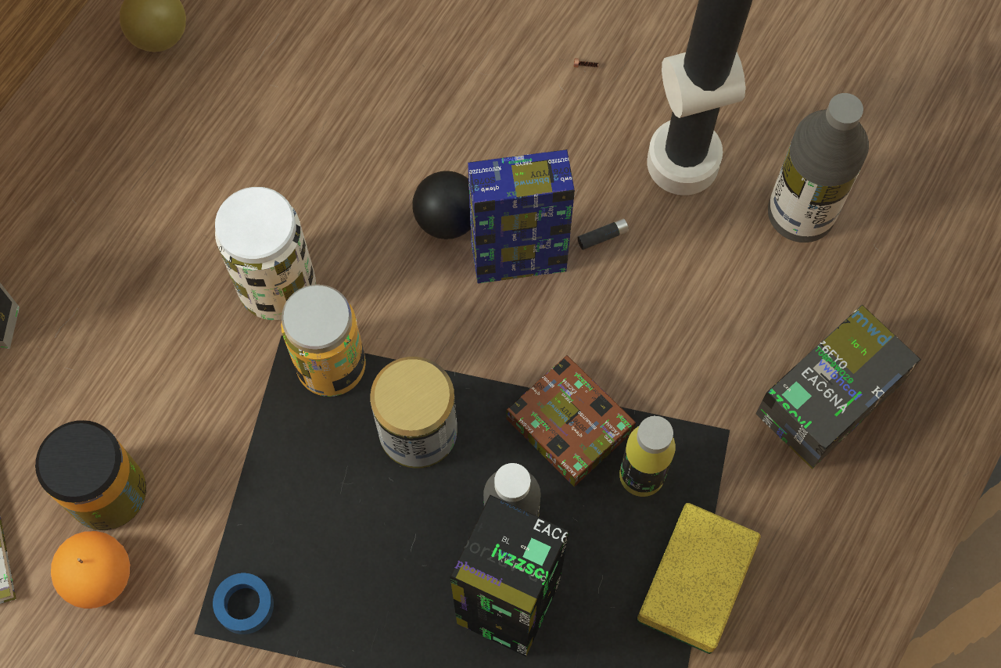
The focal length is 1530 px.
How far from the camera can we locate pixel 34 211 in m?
1.531

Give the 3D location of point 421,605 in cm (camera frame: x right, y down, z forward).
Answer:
(-7.1, 24.6, 138.9)

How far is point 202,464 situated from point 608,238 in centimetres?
44.9

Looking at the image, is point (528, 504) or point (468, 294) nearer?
point (528, 504)

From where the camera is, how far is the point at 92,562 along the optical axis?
52.81 inches

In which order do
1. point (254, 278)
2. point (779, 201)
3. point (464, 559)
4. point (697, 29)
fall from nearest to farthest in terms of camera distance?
point (464, 559) < point (697, 29) < point (254, 278) < point (779, 201)

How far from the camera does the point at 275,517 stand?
141.8cm

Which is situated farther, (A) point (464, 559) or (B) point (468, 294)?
(B) point (468, 294)

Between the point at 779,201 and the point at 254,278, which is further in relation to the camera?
the point at 779,201

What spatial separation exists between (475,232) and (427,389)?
0.154 m

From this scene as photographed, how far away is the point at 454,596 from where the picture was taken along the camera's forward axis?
4.134ft

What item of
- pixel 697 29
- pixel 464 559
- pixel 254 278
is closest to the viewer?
pixel 464 559

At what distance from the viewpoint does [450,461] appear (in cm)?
143.7

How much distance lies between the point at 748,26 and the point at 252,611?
78.2 cm

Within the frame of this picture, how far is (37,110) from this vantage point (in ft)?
5.155

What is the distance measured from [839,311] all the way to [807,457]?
0.159 metres

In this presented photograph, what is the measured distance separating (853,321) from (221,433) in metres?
0.600

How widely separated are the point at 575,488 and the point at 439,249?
0.906ft

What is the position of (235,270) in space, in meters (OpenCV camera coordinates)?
(-0.240, -0.058, 1.384)

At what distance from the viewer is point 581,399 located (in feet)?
4.682

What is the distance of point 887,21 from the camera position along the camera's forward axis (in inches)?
63.34

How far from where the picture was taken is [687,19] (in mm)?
1610

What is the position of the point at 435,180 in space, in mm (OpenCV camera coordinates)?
(-62, -148, 1473)
